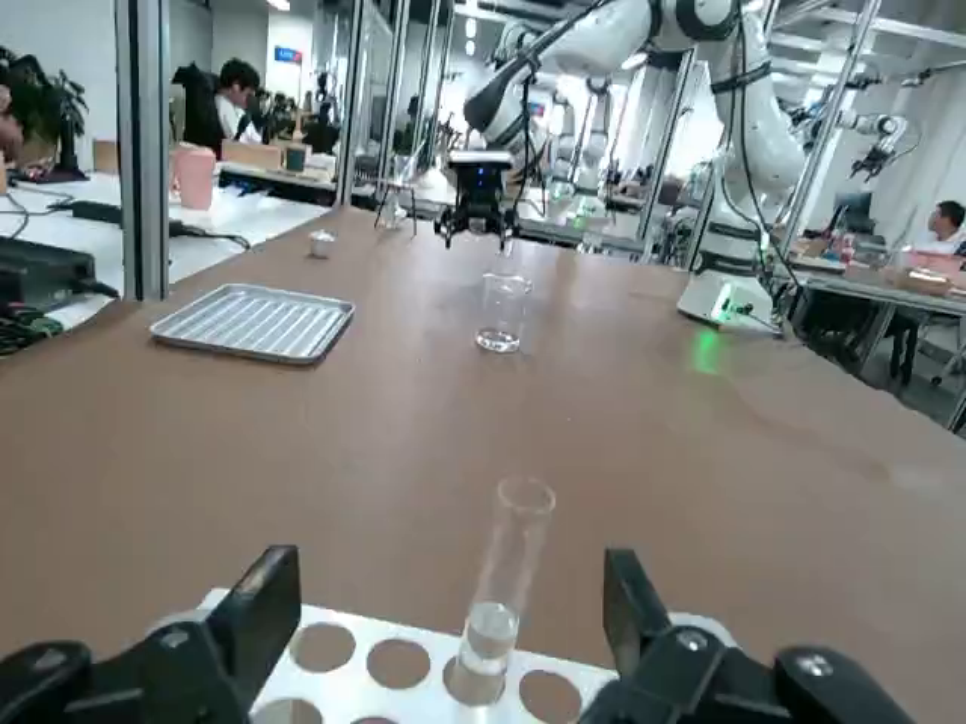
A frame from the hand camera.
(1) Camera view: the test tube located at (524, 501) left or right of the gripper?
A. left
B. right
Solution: B. right
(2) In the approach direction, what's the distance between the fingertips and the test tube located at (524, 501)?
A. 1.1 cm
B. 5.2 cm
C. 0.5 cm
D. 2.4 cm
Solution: D. 2.4 cm
